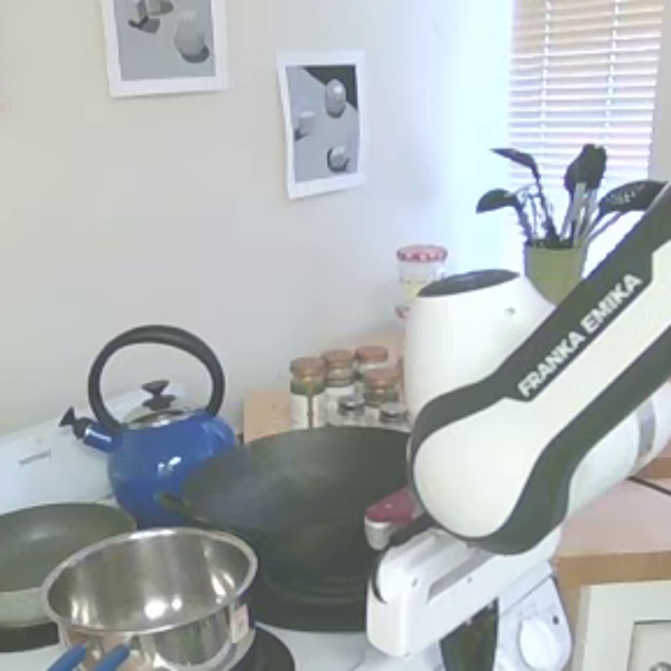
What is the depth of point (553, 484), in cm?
47.4
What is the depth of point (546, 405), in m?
0.46
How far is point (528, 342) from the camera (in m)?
0.46
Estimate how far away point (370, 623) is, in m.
0.66
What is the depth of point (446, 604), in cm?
66.1
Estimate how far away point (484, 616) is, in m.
0.71
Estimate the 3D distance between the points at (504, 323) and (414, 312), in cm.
6.5
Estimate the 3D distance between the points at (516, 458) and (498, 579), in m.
0.24
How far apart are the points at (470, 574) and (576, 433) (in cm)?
23.9
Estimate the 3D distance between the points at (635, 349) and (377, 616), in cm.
29.3
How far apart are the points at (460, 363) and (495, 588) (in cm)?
20.0
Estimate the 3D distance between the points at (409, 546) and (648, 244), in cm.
28.7
